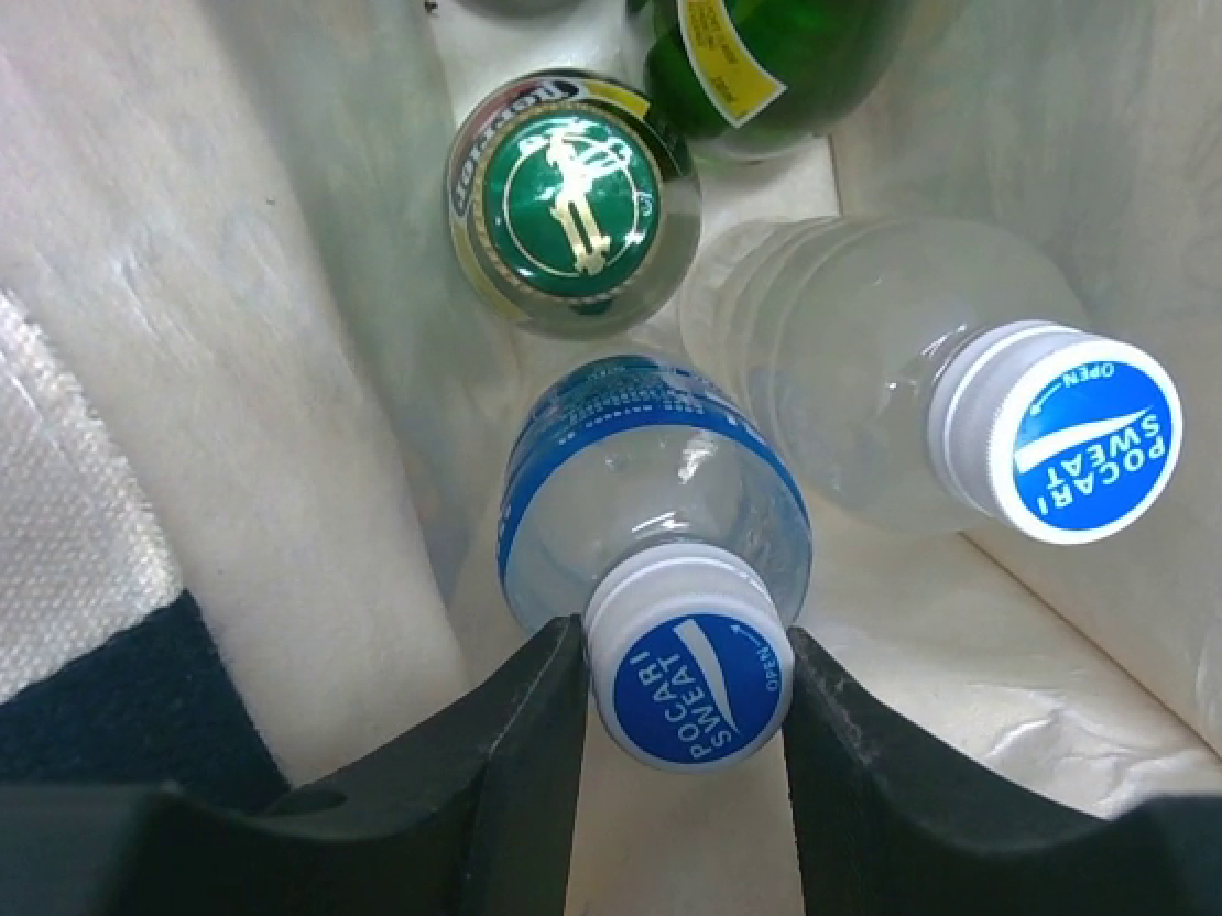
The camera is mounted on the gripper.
how wide the blue-and-white screw cap at <688, 639> is, in cm? Number only.
2.8
How far is the blue-and-white screw cap at <688, 639> from me, looking through this camera, in cm? Number only.
12.1
The small blue-capped bottle at <652, 516> — depth, in cm? Number only.
15.3
